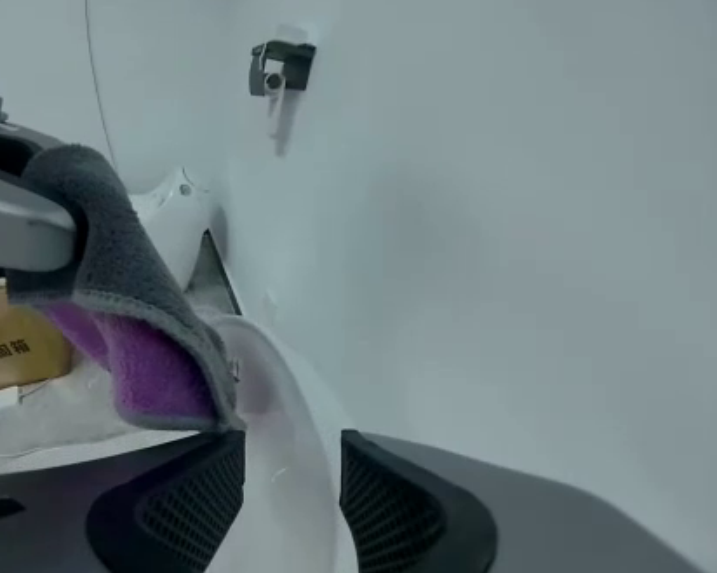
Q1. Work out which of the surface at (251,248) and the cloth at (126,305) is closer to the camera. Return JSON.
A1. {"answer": "cloth at (126,305)"}

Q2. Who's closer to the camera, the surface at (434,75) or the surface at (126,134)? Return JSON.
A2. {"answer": "surface at (434,75)"}

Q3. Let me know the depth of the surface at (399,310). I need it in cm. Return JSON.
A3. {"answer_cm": 41.5}

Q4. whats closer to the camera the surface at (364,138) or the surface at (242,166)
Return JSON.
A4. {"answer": "surface at (364,138)"}

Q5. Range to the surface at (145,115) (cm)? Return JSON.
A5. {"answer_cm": 100.8}

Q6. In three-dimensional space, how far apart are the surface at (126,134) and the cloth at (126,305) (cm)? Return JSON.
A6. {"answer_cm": 176.0}

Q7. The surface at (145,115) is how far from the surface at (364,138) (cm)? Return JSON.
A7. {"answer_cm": 146.3}

